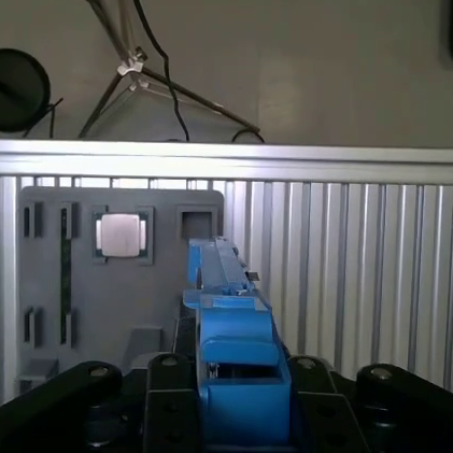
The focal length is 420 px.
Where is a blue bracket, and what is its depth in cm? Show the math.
Position in the image: (242, 372)
Edges: (197, 348), (278, 336)
Span in pixels = √((278 − 197)² + (348 − 336)²) = 82 px
Real span ≈ 2.1 cm
Distance = focal length × real span ÷ span in pixels = 420 × 2.1 ÷ 82 = 10.8 cm
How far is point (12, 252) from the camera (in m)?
0.435
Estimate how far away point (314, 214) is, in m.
0.439
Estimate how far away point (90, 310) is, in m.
0.432
